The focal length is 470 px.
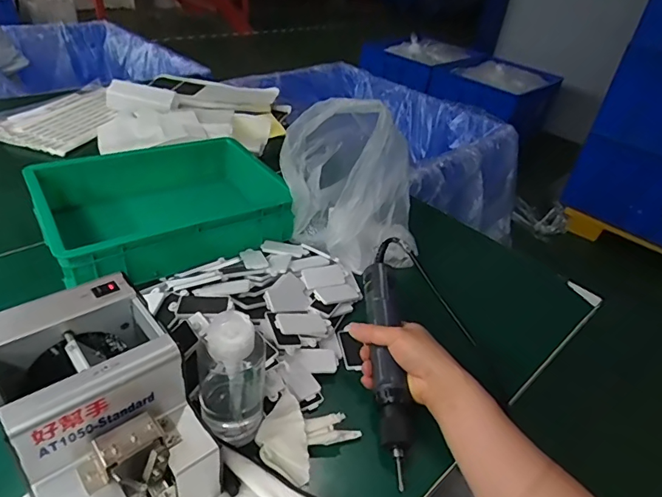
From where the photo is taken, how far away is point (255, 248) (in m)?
0.70

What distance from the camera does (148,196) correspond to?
79.5 centimetres

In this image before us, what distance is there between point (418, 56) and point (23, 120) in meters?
2.08

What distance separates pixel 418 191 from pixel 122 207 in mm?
572

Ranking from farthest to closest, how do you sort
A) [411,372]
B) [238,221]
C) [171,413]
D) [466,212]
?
[466,212]
[238,221]
[411,372]
[171,413]

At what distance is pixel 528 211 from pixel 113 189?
1963 millimetres

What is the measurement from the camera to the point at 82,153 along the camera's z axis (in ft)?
2.91

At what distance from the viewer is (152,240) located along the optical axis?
0.60 metres

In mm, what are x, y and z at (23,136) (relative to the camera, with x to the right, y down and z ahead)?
(-578, -211, 880)

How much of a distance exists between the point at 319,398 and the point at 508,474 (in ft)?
0.66

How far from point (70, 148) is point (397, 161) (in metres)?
0.63

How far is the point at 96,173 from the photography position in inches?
28.75

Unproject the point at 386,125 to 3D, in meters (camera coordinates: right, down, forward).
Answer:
(0.074, -0.164, 0.625)

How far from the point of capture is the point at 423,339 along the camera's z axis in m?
0.50

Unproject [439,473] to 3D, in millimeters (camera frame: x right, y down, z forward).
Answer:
(106, 220, 458)

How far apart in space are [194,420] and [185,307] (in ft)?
0.56

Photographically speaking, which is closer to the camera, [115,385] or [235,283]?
[115,385]

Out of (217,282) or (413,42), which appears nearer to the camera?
(217,282)

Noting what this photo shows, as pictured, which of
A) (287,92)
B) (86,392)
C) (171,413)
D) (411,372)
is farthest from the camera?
(287,92)

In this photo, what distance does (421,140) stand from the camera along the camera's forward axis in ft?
4.61

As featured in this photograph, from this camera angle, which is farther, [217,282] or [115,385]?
[217,282]

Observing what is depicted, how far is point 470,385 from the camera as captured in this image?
1.542 feet

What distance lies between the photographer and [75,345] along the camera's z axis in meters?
0.38
